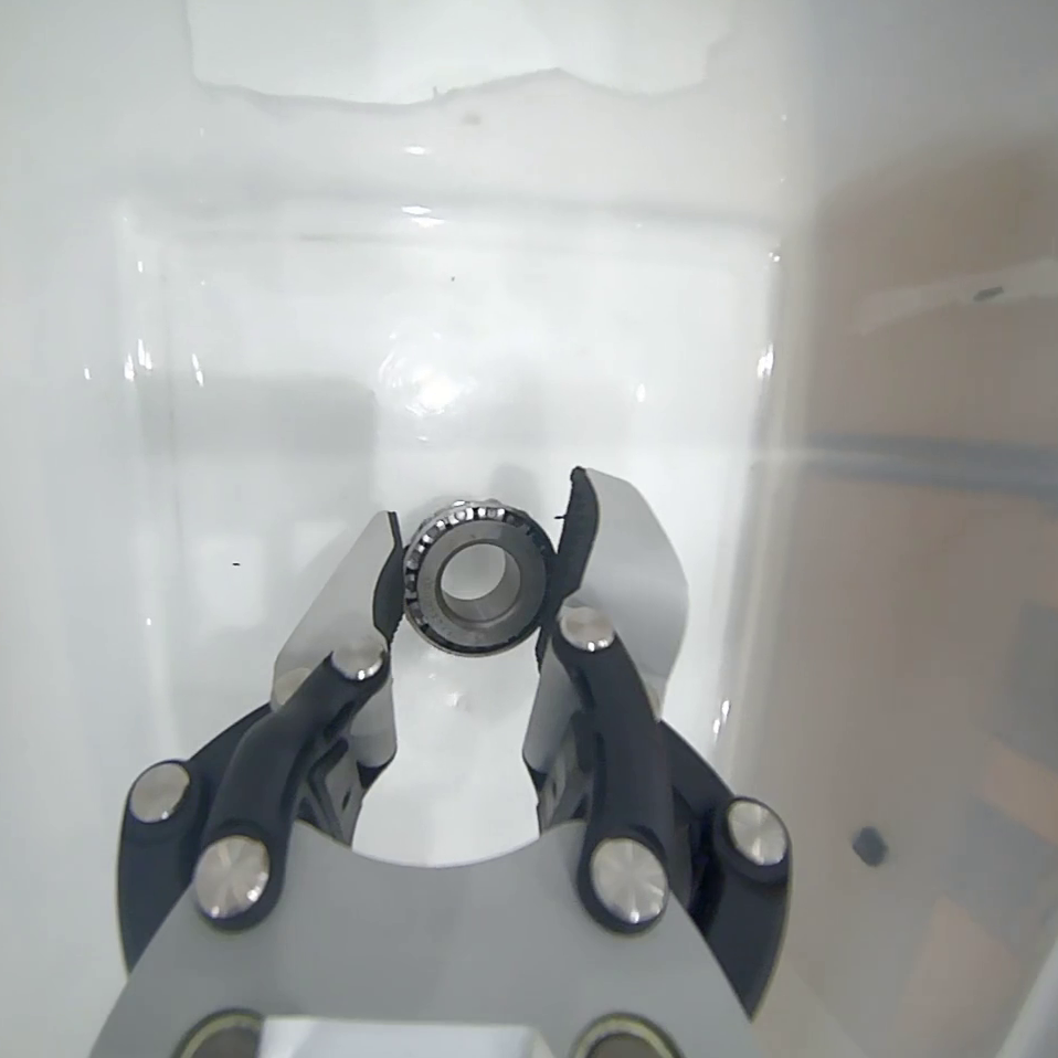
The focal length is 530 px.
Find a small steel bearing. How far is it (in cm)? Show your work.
Pixel: (498, 615)
Endpoints: (459, 654), (491, 500)
Size in the image = √((491 - 459)² + (654 - 500)²) = 157 px
Actual size ≈ 3.8 cm
Depth = focal length × actual size / size in the image = 530 × 3.8 / 157 = 12.8 cm
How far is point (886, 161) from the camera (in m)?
0.123
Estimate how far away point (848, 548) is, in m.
0.130
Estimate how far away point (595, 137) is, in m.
0.130
